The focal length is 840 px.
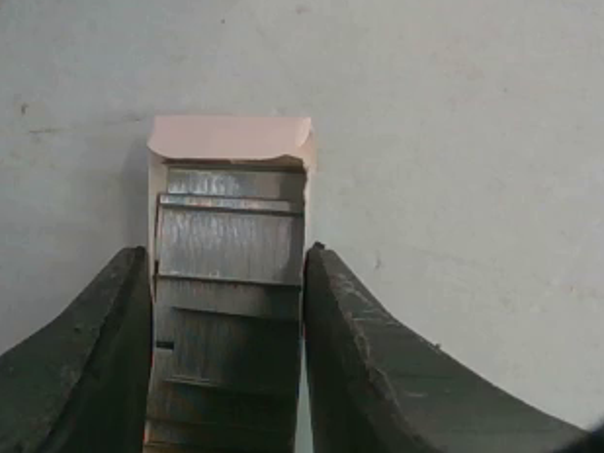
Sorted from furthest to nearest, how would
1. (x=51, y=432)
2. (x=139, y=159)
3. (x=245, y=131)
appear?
(x=139, y=159)
(x=245, y=131)
(x=51, y=432)

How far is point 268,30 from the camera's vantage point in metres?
0.165

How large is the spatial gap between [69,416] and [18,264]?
9.4 centimetres

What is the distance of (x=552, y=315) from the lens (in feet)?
0.506

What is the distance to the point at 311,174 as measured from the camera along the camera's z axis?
0.145m

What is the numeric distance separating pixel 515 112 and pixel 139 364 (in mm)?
85

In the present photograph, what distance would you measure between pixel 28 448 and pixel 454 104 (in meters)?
0.115

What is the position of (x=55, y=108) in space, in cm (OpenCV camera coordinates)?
(-5.0, -2.4, 16.6)

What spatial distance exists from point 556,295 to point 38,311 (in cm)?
9.7

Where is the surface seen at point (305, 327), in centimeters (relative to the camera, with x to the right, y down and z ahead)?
(0.0, 1.5, 13.1)

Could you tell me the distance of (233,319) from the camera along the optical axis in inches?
5.69

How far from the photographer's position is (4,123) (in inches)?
6.57

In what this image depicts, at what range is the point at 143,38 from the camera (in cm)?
16.7

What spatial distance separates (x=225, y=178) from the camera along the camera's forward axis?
146 millimetres

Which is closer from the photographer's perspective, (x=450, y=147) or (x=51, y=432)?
(x=51, y=432)

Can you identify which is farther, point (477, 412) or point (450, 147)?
point (450, 147)

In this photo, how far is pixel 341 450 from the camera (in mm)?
93

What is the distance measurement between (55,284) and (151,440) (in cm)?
3.7

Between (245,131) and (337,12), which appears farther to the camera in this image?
(337,12)

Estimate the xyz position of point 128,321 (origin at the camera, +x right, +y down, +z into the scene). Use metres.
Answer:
(-0.023, 0.012, 0.110)

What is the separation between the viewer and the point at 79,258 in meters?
0.162

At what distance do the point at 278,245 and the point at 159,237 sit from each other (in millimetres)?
21

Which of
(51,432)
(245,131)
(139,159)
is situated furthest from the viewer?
(139,159)
